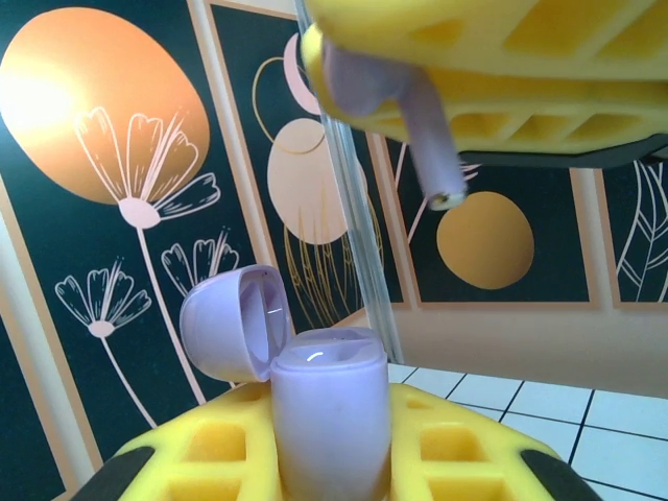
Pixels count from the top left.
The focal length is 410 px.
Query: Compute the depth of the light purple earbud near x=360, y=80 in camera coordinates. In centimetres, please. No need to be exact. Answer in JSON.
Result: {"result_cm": 6}
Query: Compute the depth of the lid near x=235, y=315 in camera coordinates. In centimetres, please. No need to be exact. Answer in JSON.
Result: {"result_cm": 7}
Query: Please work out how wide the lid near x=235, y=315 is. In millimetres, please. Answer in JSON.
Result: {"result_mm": 23}
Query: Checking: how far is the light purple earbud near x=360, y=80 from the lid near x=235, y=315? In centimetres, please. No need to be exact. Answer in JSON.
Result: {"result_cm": 4}
